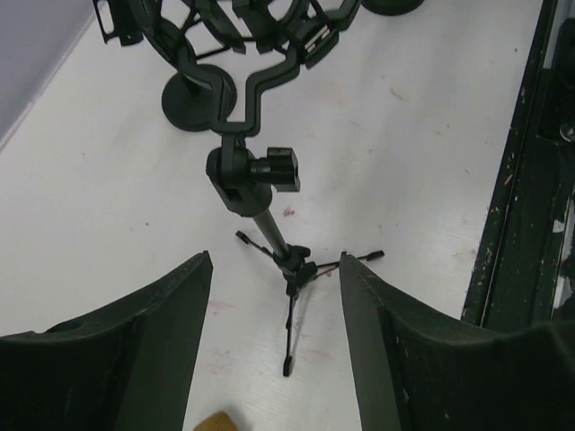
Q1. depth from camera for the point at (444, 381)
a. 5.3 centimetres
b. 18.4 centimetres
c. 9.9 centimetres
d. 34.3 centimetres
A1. a.

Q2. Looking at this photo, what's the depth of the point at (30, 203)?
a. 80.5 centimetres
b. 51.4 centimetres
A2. b.

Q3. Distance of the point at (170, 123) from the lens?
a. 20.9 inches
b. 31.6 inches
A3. a.

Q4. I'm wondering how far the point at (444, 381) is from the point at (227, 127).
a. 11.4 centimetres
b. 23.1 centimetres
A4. a.

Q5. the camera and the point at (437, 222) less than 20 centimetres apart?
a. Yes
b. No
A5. b.

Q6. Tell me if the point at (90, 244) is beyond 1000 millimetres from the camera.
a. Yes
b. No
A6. b.

